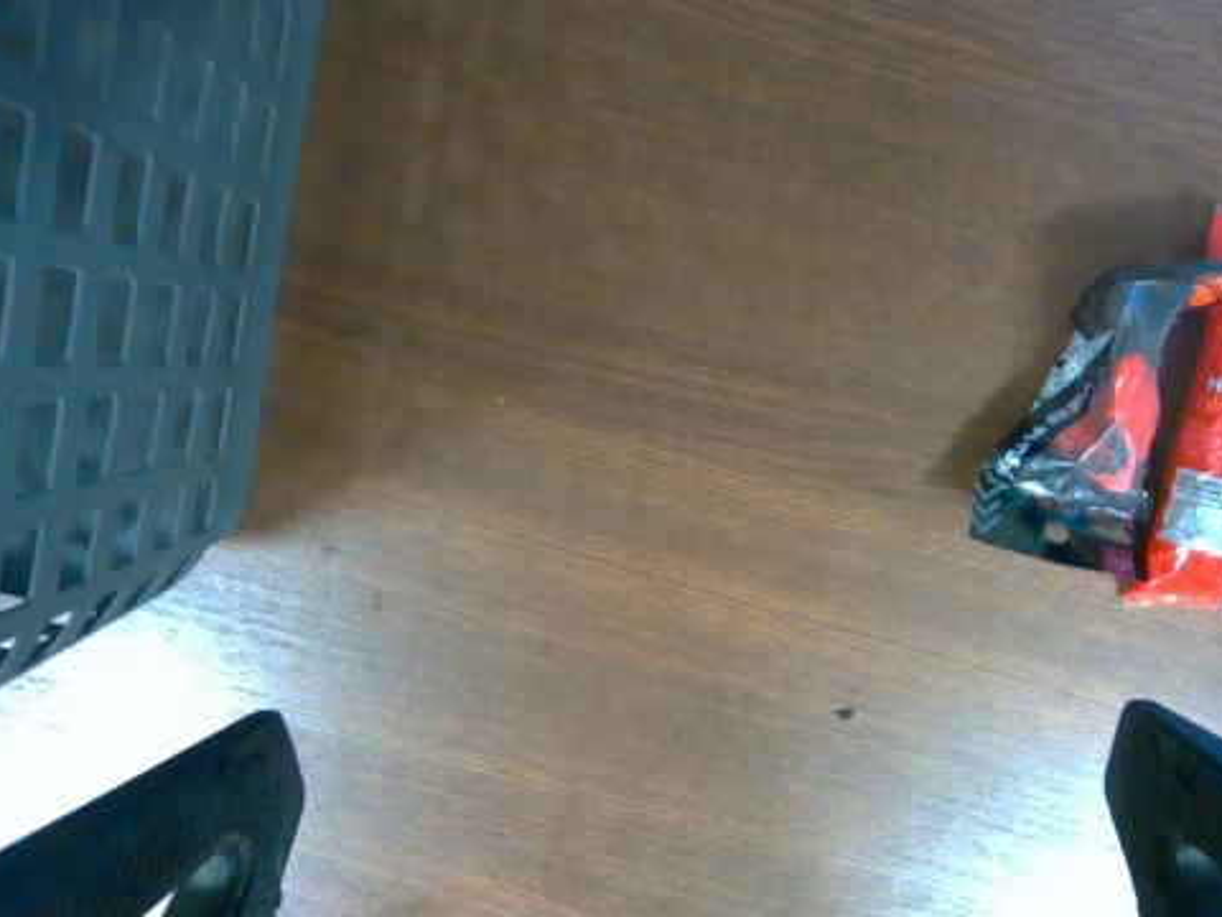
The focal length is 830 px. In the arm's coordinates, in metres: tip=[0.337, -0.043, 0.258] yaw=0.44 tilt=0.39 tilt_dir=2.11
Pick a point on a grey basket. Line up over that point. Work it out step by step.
Grey basket: pixel (100, 118)
Where the gripper would land: (734, 499)
Gap right in the image ≈ -0.173 m
Gap up in the image ≈ 0.117 m
Image right, in the arm's axes = (cos(yaw), sin(yaw)) = (cos(0.44), sin(0.44)) = (0.905, 0.426)
Image up, in the arm's axes = (-sin(yaw), cos(yaw)) = (-0.426, 0.905)
Move = gap right × image right + gap up × image up = -0.173 × (0.905, 0.426) + 0.117 × (-0.426, 0.905) = (-0.206, 0.032) m
Target = tip + move = (0.337, -0.043) + (-0.206, 0.032) = (0.131, -0.011) m
Distance to move = √((-0.206)² + 0.032²) = 0.208 m
Lined up before moving (within 0.02 m)? 0.208 ≥ 0.02, so no
